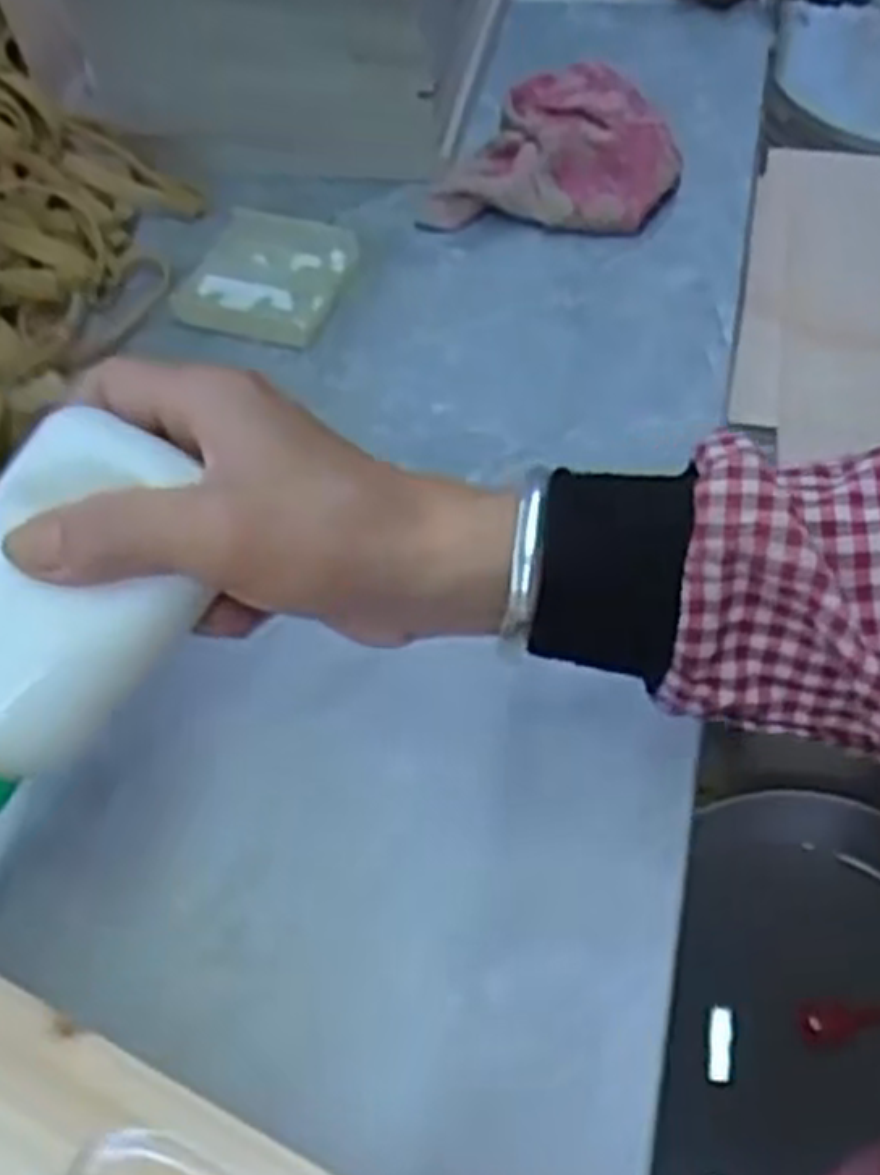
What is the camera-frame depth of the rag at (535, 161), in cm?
63.6
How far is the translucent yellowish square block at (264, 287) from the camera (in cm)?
60.6
